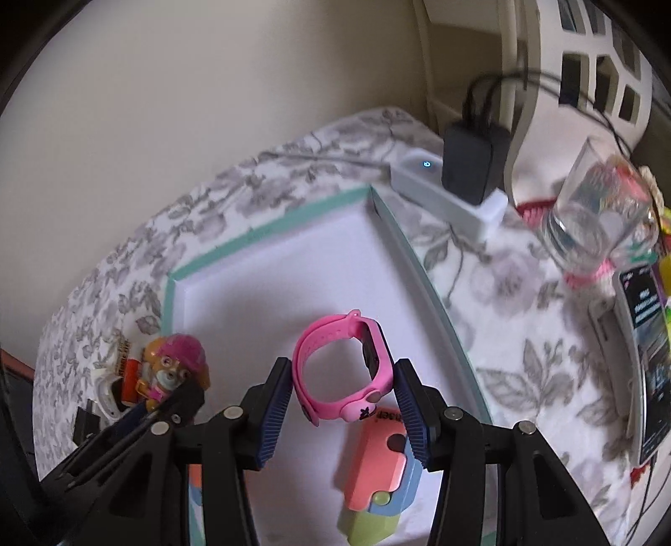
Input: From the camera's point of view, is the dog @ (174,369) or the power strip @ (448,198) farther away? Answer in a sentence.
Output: I think the power strip.
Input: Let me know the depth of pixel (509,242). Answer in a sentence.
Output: That's 19.1 cm.
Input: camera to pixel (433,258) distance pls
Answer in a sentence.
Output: Its depth is about 20.2 cm.
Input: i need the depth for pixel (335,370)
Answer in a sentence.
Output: It's 17.7 cm away.
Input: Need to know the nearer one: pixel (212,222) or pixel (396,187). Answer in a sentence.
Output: Pretty sure it's pixel (396,187).
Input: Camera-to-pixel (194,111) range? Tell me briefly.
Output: About 27.8 cm.
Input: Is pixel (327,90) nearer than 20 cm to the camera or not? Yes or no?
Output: No
